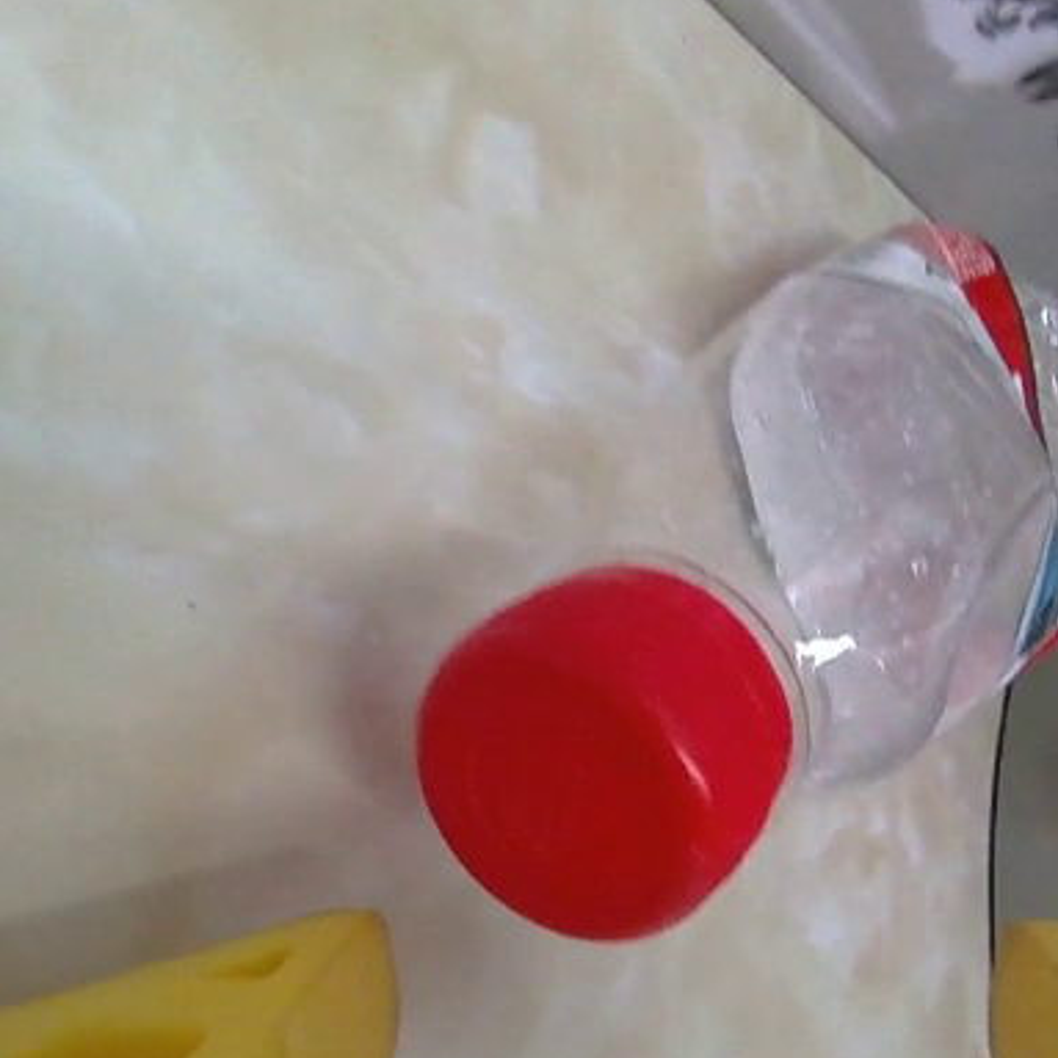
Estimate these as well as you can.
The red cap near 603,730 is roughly 3.3 cm across.
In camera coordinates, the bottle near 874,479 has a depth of 13.8 cm.
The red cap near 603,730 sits 8.9 cm from the camera.
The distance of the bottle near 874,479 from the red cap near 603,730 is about 6.3 cm.
